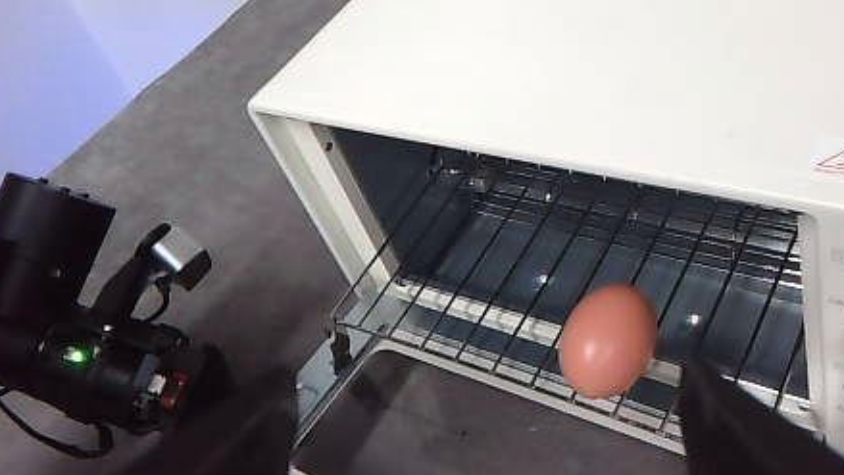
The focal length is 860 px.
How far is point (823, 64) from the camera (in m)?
0.36
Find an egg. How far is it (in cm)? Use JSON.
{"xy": [610, 333], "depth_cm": 42.0}
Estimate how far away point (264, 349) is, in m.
0.61
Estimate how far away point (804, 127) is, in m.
0.33
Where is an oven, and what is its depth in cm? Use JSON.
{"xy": [775, 122], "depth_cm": 34.0}
